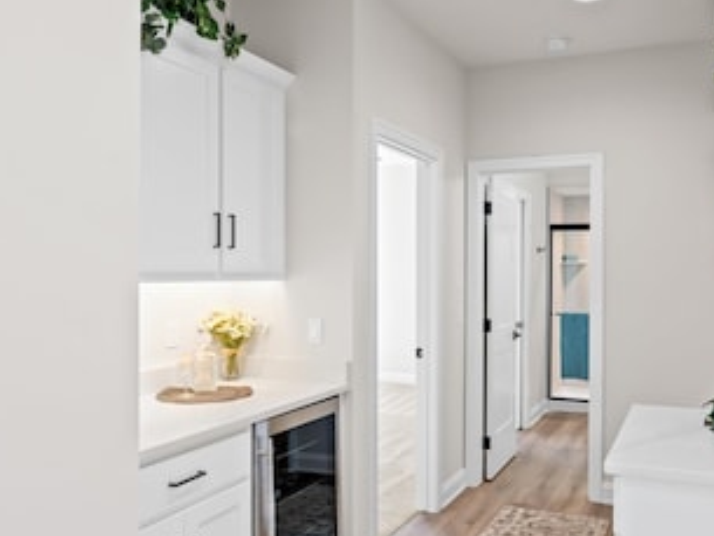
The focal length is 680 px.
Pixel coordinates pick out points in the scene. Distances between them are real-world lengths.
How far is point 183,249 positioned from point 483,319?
239cm

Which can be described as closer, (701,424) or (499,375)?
(701,424)

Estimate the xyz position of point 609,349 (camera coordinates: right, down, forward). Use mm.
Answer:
(1528, 494, 3903)

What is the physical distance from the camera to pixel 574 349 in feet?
22.5

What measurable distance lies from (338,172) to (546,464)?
2957mm

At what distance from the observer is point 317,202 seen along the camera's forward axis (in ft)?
10.1

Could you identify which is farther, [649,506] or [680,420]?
[680,420]

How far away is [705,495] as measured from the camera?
1.57 m

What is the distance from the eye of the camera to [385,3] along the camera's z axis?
3332 mm

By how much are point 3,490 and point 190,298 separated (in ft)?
5.83

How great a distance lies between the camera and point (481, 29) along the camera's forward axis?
367 centimetres

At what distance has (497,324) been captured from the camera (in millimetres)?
4696

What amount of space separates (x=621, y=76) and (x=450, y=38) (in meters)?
1.05

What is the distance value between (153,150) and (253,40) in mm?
1060

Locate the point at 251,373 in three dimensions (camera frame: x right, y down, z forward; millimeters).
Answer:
(-467, 491, 3192)

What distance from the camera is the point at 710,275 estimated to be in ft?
12.0

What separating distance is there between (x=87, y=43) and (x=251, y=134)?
1.36 m

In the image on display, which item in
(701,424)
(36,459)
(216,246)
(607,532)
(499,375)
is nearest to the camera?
(36,459)

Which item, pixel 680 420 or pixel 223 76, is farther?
pixel 223 76

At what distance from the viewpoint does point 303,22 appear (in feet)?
10.4

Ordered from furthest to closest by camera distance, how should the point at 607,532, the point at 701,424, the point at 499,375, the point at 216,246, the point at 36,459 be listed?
the point at 499,375 > the point at 607,532 > the point at 216,246 > the point at 701,424 > the point at 36,459

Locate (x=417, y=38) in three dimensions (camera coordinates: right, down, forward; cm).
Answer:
(34, -122, 366)

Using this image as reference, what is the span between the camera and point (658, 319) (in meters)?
3.77
